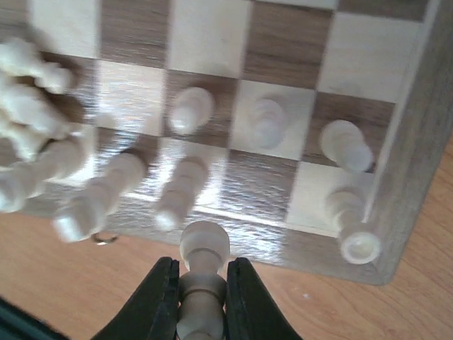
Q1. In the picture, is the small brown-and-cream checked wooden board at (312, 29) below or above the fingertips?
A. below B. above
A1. B

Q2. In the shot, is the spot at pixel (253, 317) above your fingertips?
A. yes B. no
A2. B

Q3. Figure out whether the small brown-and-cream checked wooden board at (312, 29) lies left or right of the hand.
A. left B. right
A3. B

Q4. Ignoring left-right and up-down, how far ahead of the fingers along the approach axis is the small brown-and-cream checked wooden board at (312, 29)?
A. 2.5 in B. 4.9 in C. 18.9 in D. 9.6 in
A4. A

